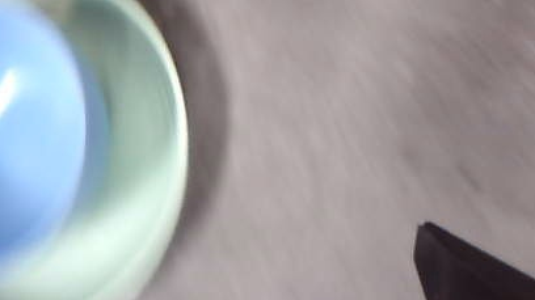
According to the camera on the gripper, do we move up or down to point at the shallow mint-green plate at pixel 63,292?
Answer:
down
what depth is the shallow mint-green plate at pixel 63,292 at
A rough figure will do.
Answer:
30 cm
From the jaws, how far left or right is the shallow mint-green plate at pixel 63,292? A rough figure will do.
Answer:
left by 7 cm
